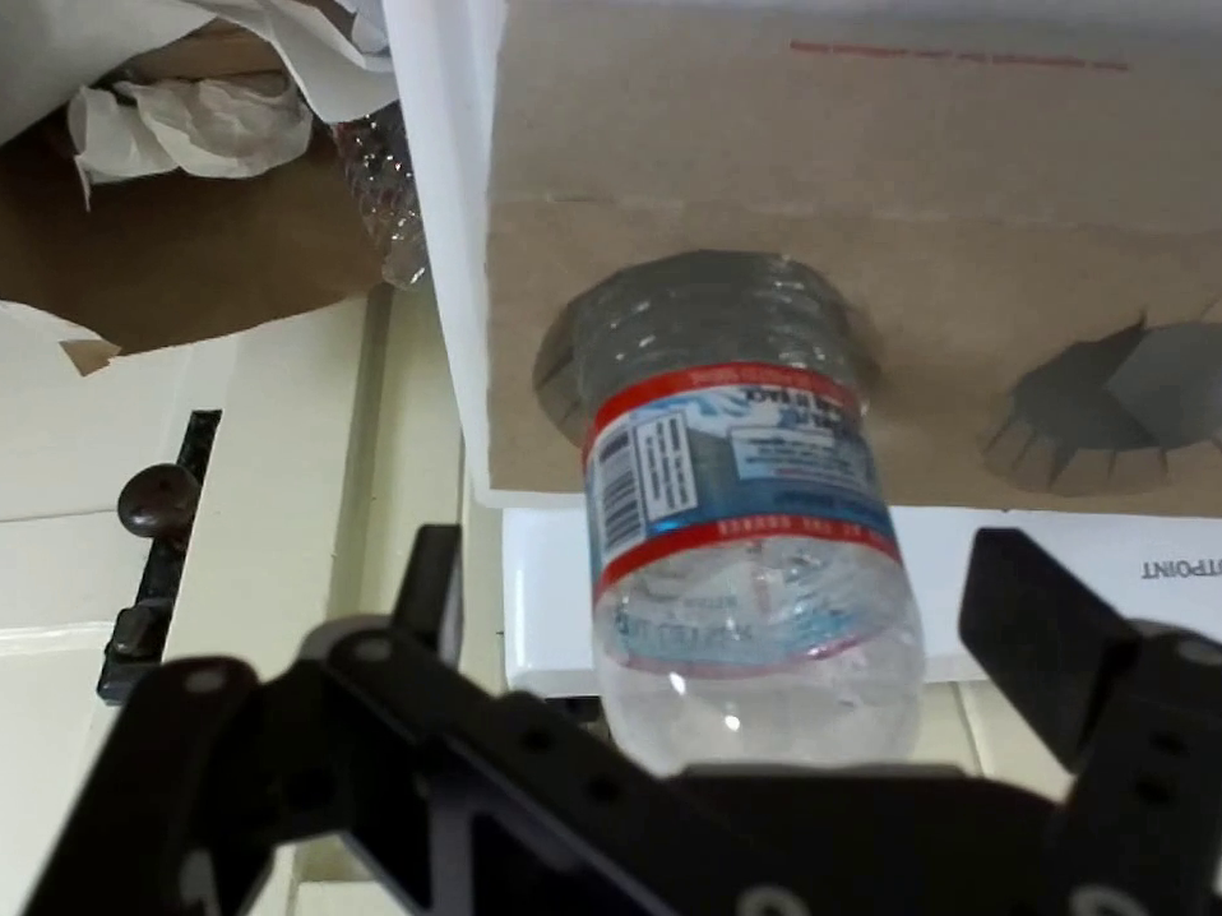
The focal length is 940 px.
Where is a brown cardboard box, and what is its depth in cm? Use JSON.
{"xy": [1056, 193], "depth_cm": 17.9}
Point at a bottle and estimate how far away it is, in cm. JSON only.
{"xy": [757, 614], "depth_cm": 15.9}
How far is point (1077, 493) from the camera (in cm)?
26.1
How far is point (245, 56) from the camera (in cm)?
48.7
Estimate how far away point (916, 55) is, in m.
0.166
